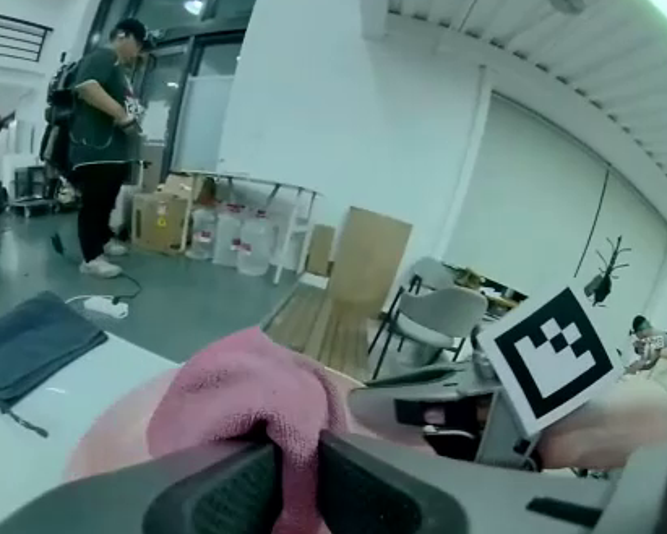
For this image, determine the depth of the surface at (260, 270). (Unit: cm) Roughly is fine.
196 centimetres.

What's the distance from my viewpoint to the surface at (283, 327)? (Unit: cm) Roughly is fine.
147 centimetres.

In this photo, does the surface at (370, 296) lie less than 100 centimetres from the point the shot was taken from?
No.

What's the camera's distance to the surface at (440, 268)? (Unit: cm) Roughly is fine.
228 centimetres.

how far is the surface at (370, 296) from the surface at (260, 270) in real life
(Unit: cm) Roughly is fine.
111 centimetres.

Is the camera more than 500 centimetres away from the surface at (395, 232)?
No.

